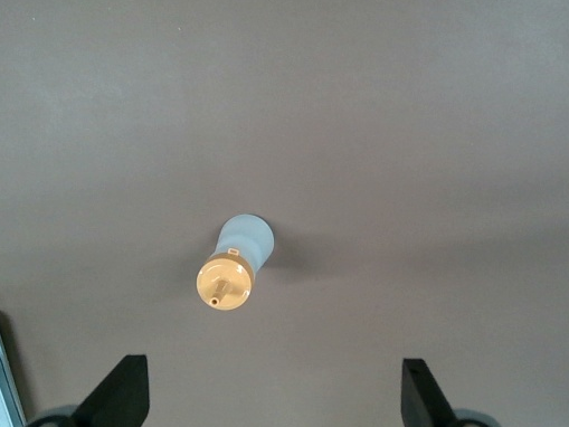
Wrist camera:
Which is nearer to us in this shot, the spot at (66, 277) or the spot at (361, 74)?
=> spot at (361, 74)
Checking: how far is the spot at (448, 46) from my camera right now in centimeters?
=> 50.7
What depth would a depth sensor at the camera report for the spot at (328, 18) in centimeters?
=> 51.0
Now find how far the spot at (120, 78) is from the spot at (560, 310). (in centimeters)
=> 65.2
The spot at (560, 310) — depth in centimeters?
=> 56.8
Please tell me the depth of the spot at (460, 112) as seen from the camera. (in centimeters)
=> 52.2
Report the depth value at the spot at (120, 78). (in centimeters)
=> 54.1
